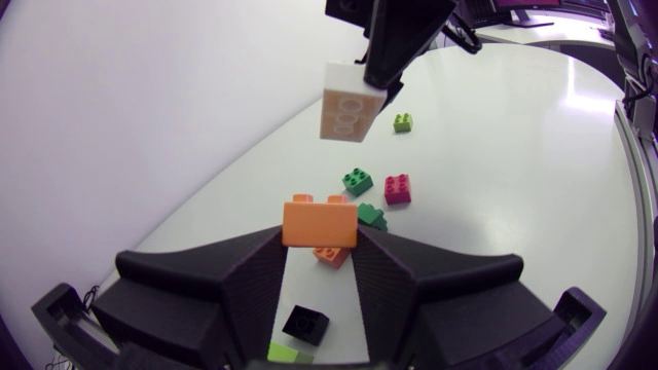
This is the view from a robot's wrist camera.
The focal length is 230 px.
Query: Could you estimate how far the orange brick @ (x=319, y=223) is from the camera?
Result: 4.1 inches.
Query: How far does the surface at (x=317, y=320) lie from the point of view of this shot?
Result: 7.0 inches.
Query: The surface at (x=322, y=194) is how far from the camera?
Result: 14.3 inches.
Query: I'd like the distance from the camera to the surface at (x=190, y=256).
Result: 2.0 inches.
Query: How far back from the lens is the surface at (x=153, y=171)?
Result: 21.2 inches.
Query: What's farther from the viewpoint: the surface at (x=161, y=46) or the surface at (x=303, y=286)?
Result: The surface at (x=161, y=46).
